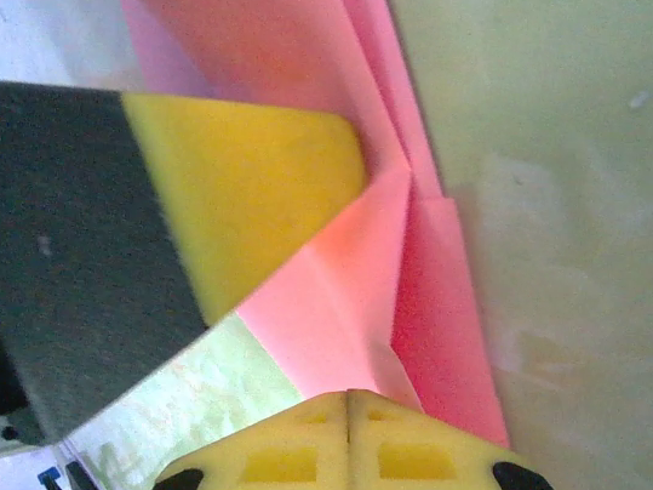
Measured from the camera, the surface at (635, 380) is 6.6 cm away.
From the lens, the surface at (204, 46) is about 12.1 cm away.
Relative to the camera, the surface at (84, 12) is deeper than the surface at (394, 275) by 7.6 cm.
Of the surface at (98, 36) and the surface at (509, 238), the one with the larger depth is the surface at (98, 36).
The camera depth at the surface at (299, 220) is 8.0 cm.
The straight-line distance between the surface at (204, 46) and the surface at (299, 220) is 6.8 cm.
